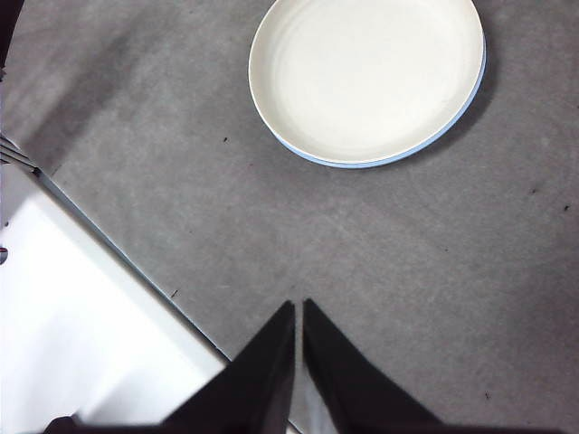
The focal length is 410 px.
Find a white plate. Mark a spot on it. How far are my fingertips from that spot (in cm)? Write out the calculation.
Where the fingertips would meet: pixel (300, 313), depth ≈ 12.3 cm
White plate: pixel (358, 81), depth ≈ 37.8 cm
Forward = object depth − fingertip depth = 37.8 − 12.3 = 25.5 cm
Right of the fingertips ≈ 5.6 cm
Down from the fingertips ≈ -15.4 cm
Straight-line distance = √(forward² + right² + down²) = √(25.5² + 5.6² + (-15.4)²) = 30.3 cm
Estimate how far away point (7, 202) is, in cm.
46.4
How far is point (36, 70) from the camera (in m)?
0.527
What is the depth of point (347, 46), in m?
0.393
